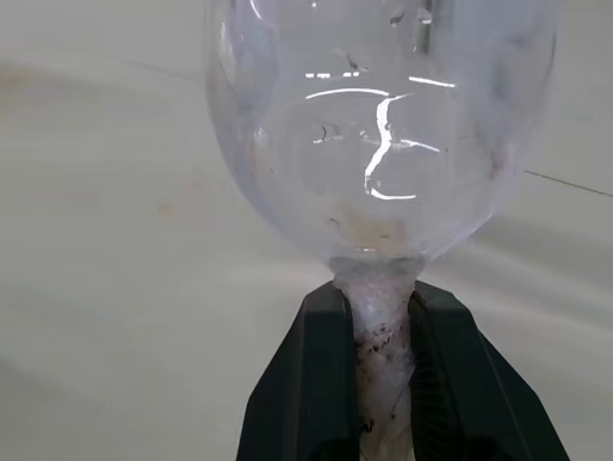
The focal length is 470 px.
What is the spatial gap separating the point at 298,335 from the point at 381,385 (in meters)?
0.017

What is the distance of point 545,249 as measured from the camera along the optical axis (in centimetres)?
18.5

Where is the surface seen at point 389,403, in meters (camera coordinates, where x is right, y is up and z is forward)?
(0.014, -0.029, 0.076)

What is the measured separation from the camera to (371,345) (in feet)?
0.253

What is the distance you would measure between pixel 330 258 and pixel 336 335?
0.071 feet

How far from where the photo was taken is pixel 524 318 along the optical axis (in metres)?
0.164

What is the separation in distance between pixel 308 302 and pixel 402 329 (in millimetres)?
17

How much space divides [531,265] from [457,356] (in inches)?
5.17

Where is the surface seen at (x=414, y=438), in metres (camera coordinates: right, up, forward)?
(0.018, -0.034, 0.073)

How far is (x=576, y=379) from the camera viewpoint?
0.485 ft

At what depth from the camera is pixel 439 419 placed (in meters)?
0.063

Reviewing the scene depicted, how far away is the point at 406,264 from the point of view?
3.36 inches

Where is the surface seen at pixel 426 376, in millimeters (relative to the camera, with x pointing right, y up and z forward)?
(18, -22, 69)

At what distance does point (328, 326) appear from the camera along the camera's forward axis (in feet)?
0.235

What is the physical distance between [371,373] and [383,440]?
0.012 metres

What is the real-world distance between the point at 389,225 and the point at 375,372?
29 mm

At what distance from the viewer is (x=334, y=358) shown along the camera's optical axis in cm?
6.6

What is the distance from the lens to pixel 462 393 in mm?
61
